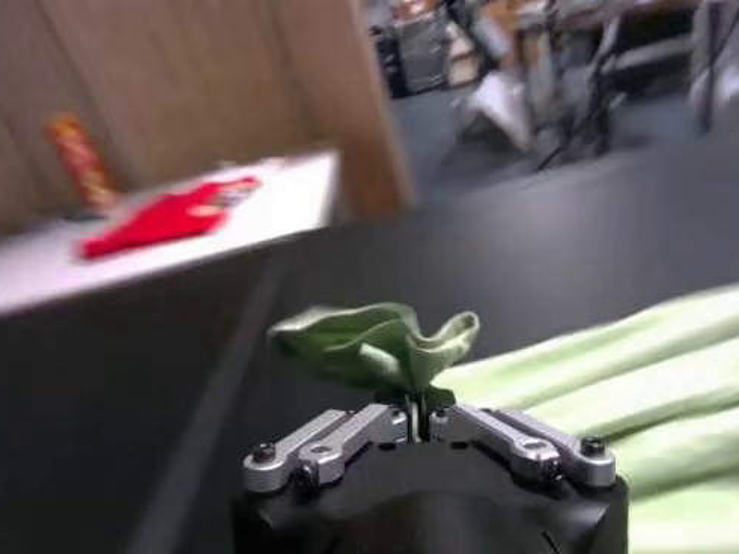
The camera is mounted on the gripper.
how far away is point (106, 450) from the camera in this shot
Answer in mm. 377 millimeters
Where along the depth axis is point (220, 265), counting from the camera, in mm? 631 millimeters
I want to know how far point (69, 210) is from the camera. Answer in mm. 1313 millimeters
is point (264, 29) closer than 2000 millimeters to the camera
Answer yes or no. yes
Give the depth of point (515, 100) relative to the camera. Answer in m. 3.290 meters
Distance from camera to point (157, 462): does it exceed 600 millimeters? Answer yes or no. no
